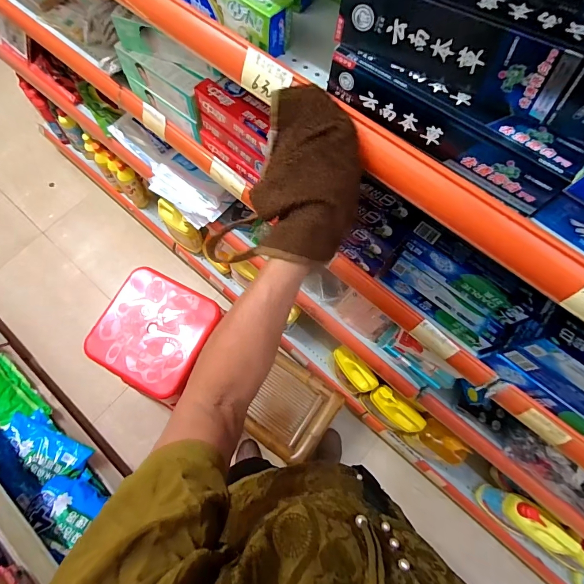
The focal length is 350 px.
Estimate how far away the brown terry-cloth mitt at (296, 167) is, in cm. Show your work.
Endpoints: (314, 85), (231, 263)
Physical span ~ 20.7 cm
Apparent span = sqrt((314 - 231)**2 + (263 - 85)**2) = 196 px
Depth = focal length * physical span / apparent span = 350 * 20.7 / 196 = 37.0 cm
